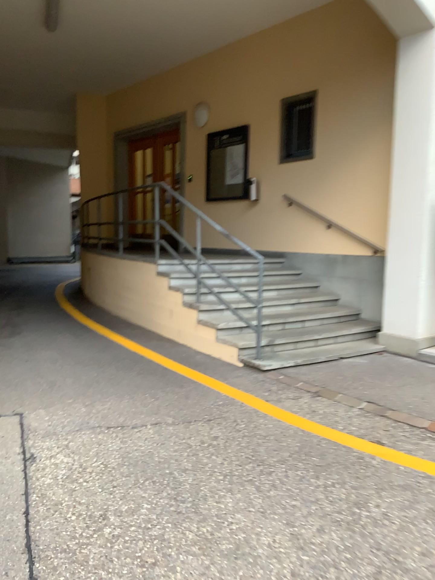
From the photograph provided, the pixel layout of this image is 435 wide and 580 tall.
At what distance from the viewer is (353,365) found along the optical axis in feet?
15.1

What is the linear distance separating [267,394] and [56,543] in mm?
2120

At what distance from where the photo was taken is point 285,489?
8.25 feet

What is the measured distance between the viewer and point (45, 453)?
275 centimetres

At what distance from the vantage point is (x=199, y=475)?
2.61 meters

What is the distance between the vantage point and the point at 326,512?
7.64 ft

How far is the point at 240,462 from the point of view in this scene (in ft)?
9.12

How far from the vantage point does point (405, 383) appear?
4.14m

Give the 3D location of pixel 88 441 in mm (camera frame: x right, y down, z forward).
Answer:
(-777, 959, 2910)

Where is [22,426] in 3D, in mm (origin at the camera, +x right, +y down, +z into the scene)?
(-1232, 904, 3051)

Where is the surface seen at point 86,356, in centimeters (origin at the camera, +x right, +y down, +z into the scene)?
(-125, 69, 459)

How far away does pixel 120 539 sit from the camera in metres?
2.09

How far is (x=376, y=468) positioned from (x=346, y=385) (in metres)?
1.37

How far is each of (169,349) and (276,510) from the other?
272cm

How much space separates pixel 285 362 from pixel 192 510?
2355 millimetres

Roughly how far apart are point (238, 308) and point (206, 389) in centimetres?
115

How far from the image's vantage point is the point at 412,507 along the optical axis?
94.1 inches
